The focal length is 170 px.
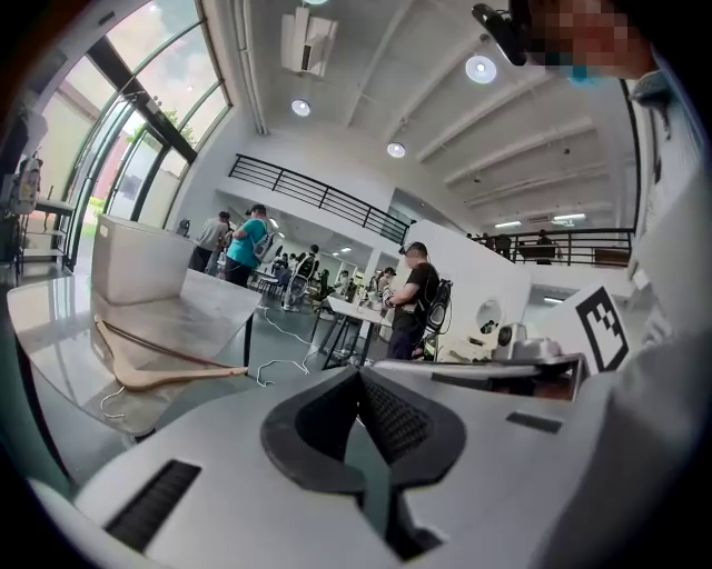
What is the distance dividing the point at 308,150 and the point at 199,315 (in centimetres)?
600.6

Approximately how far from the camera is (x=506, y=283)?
2.184 meters

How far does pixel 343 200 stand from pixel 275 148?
2818mm

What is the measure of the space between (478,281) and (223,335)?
3486mm

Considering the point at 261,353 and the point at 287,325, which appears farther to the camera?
the point at 287,325

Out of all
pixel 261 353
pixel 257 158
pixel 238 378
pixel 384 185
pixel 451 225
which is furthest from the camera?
pixel 451 225

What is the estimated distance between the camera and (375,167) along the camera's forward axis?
516.3 cm

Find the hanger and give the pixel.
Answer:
[156,369]

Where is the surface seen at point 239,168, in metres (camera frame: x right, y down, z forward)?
(-3.495, -3.564, 3.884)

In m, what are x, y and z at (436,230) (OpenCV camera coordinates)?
(2.175, -1.465, 4.102)

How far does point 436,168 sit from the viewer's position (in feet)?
18.022

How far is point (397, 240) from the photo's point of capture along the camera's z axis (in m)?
5.841

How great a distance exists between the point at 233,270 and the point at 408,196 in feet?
21.169

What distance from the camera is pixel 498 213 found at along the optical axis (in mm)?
5947

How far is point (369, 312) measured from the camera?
197.2 cm

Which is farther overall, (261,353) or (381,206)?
(381,206)

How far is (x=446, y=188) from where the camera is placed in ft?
20.087

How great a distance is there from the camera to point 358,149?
15.989 feet
